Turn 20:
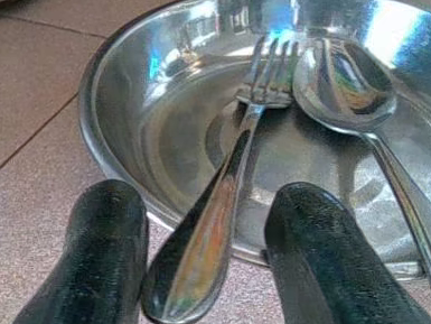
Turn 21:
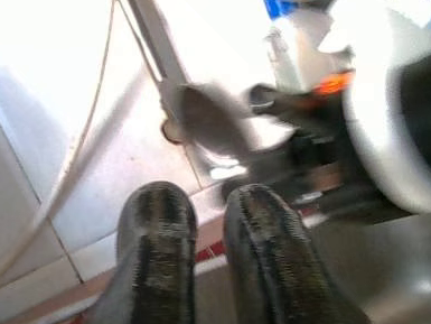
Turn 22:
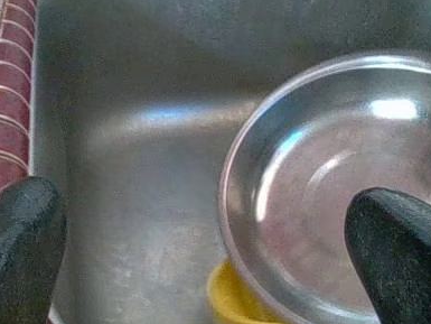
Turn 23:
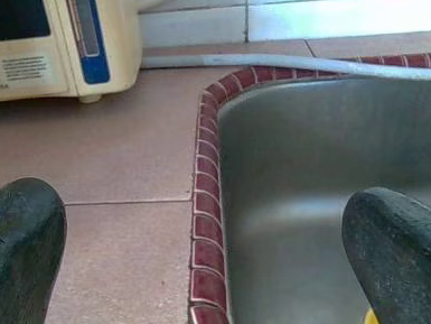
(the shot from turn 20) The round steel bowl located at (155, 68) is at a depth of 20 cm.
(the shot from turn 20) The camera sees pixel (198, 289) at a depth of 9 cm.
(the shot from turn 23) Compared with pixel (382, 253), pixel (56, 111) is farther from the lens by 26 cm.
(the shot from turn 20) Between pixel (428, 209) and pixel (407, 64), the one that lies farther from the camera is pixel (407, 64).
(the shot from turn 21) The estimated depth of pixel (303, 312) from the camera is 6 cm.
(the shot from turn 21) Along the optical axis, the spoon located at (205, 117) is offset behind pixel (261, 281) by 35 cm.
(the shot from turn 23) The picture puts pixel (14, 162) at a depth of 29 cm.
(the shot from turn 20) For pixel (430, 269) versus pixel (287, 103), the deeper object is pixel (287, 103).
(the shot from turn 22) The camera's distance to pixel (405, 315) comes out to 8 cm.
